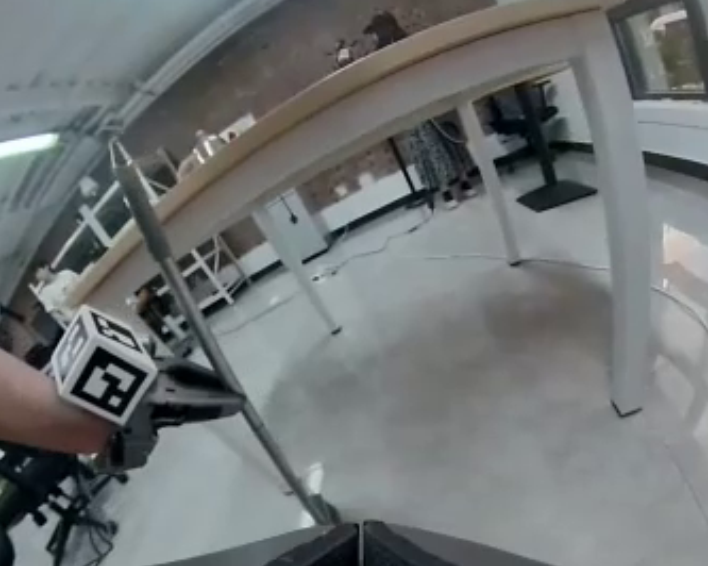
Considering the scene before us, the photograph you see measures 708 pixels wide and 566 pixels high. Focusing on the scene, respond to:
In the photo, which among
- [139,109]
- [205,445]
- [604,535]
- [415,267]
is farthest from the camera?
[139,109]

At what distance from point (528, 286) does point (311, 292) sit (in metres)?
0.916

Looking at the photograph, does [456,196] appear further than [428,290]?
Yes

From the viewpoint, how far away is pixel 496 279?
1269mm

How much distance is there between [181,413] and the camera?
0.292 metres

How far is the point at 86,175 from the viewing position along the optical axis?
3.567 m

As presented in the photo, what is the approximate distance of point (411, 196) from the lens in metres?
3.445

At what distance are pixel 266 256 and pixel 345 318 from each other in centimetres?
256.3

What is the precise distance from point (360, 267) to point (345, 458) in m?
1.595

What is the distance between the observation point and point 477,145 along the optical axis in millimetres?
1181

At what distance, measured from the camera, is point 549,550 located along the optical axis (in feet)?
1.215

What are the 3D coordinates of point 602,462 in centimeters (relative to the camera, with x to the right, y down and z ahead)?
(49.0, 31.8, 46.1)

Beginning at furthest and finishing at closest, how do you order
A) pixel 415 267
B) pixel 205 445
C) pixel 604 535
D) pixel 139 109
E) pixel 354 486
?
pixel 139 109 → pixel 415 267 → pixel 205 445 → pixel 354 486 → pixel 604 535

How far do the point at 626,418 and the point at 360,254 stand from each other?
2193 mm

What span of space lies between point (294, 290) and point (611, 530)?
2.494 metres

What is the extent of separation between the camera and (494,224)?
5.995ft

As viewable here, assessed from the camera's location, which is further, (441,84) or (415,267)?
(415,267)

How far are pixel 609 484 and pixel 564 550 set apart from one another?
0.510 ft

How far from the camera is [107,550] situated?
85.7 cm

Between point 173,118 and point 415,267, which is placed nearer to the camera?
point 415,267

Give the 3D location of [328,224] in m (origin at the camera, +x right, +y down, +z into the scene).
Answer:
(-0.285, -0.665, 3.738)

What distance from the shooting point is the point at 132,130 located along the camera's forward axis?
342.7 centimetres

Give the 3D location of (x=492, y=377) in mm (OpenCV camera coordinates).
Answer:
(381, 246, 812)
